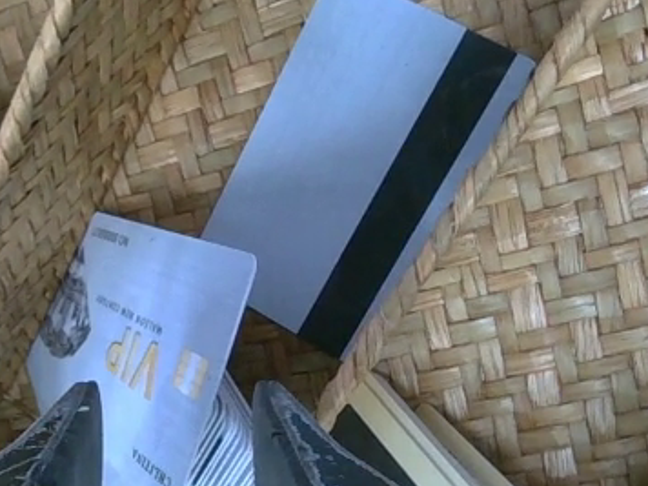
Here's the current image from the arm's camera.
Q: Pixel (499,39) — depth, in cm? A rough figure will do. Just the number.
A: 19
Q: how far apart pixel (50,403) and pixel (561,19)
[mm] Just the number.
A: 155
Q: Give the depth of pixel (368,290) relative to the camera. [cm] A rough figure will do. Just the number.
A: 20
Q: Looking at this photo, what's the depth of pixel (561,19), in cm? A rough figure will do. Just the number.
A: 19
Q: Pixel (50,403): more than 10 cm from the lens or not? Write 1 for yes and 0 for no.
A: 1
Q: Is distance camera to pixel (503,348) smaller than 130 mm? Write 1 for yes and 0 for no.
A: 0
